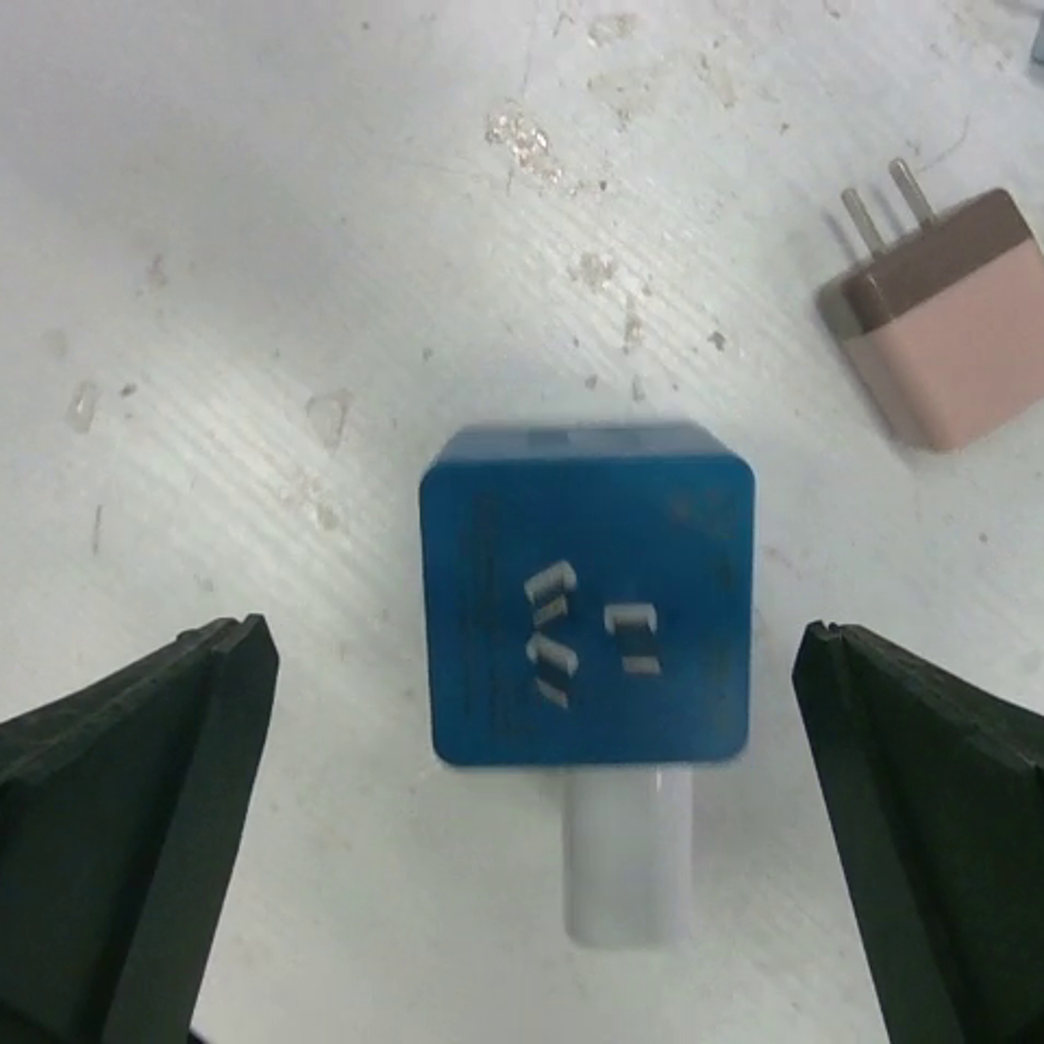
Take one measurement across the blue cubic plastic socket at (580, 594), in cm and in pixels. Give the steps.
Real size ≈ 5.9 cm
Endpoints: (425, 594), (751, 594)
Apparent size = 751 − 425 = 326 px
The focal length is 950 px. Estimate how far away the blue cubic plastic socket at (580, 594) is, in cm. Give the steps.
Distance = focal length × real size ÷ apparent size = 950 × 5.9 ÷ 326 = 17.2 cm
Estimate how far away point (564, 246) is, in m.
0.224
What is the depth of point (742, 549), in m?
0.168
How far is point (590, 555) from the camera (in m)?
0.168
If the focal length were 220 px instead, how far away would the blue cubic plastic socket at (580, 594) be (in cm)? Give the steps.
Distance = focal length × real size ÷ apparent size = 220 × 5.9 ÷ 326 = 4.0 cm
